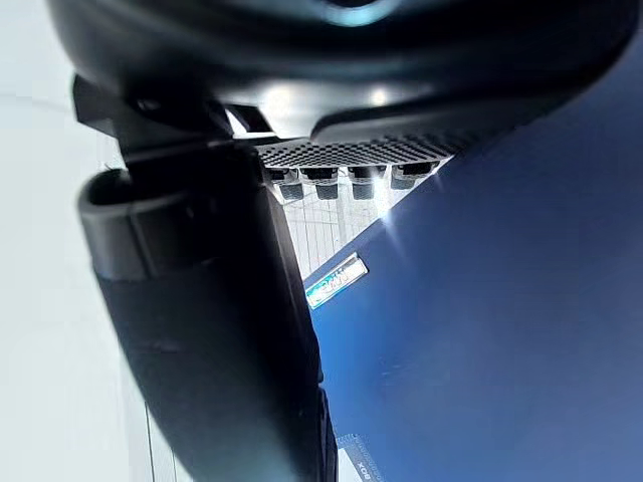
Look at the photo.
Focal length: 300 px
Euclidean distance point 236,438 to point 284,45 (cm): 7.7
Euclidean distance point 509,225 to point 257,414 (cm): 7.7
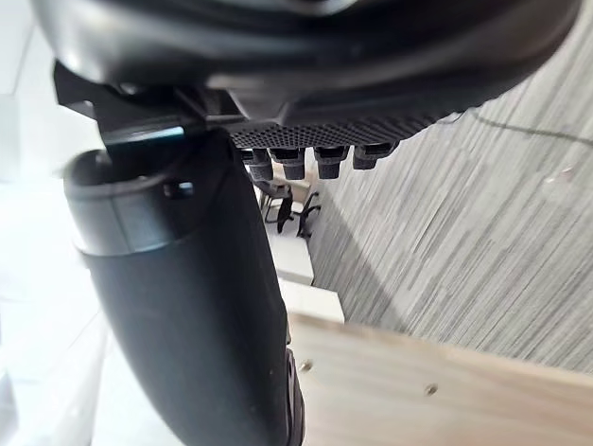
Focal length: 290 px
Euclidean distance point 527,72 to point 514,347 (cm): 93.9
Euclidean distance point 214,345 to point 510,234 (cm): 102.0
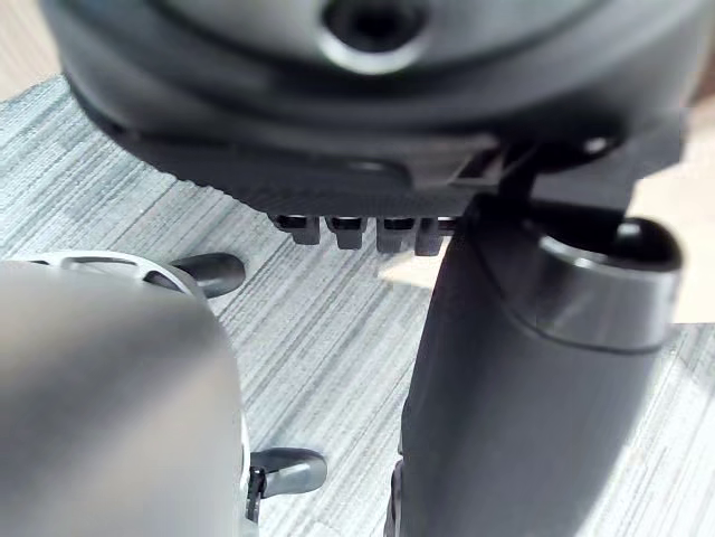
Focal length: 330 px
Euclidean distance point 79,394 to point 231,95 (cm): 15.7
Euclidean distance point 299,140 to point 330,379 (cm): 56.3
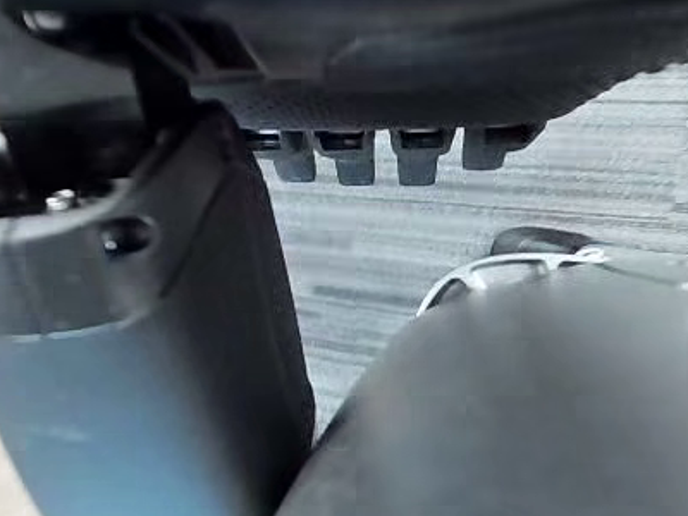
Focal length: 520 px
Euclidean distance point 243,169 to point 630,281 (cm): 9.5
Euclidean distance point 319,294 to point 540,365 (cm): 61.1
